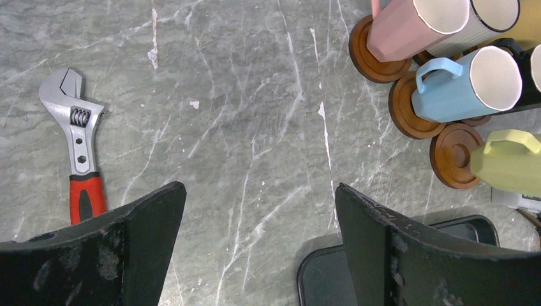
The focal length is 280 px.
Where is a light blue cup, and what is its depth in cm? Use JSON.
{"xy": [472, 89], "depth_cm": 32.4}
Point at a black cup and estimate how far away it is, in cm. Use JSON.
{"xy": [528, 102], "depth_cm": 36.8}
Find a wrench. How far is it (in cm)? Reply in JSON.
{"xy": [78, 114], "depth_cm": 30.8}
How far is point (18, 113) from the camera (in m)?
0.30
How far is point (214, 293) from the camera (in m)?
0.34
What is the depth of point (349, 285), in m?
0.39
